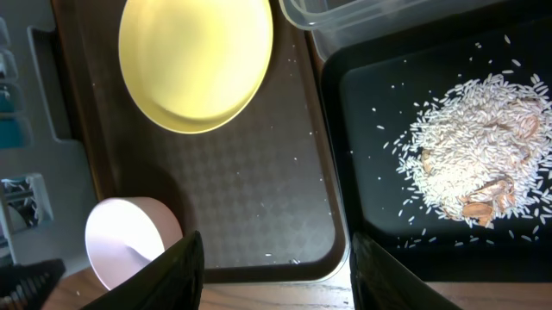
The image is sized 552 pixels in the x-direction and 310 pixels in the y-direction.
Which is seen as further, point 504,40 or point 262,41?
point 262,41

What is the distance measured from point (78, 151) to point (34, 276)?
18.9cm

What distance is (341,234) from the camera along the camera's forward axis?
265 mm

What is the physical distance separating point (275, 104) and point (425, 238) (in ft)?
0.593

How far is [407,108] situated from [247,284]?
24.1 cm

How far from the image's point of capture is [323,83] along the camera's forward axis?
23.6 centimetres

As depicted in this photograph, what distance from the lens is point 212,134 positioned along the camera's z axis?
304mm

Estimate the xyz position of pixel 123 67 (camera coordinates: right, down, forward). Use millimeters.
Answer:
(-173, -100, 321)

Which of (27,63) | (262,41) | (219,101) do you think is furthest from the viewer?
(27,63)

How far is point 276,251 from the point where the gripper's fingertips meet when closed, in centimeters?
20.9

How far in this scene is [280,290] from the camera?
0.969ft

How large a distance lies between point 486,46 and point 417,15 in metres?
0.073

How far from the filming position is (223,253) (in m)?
0.316

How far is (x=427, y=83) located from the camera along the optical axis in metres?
0.227

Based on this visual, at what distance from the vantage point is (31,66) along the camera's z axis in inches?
13.38

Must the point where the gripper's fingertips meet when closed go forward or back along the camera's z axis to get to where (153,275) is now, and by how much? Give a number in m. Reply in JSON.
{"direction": "back", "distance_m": 0.026}

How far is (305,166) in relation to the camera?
27.1cm

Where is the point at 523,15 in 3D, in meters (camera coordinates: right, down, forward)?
(0.179, -0.100, 0.199)

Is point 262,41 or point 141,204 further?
point 141,204

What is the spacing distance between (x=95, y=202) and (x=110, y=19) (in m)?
0.238

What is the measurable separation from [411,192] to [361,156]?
52 millimetres

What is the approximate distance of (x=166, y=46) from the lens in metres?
0.314

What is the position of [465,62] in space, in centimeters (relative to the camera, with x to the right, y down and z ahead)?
(15.0, -7.2, 21.6)

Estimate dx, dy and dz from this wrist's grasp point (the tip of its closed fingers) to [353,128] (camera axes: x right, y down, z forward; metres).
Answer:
(0.072, -0.057, 0.157)

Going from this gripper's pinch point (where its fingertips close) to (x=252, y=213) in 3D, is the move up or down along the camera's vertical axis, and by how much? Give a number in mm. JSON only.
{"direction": "down", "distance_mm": 28}

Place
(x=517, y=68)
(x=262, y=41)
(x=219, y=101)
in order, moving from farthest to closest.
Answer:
(x=219, y=101) → (x=262, y=41) → (x=517, y=68)
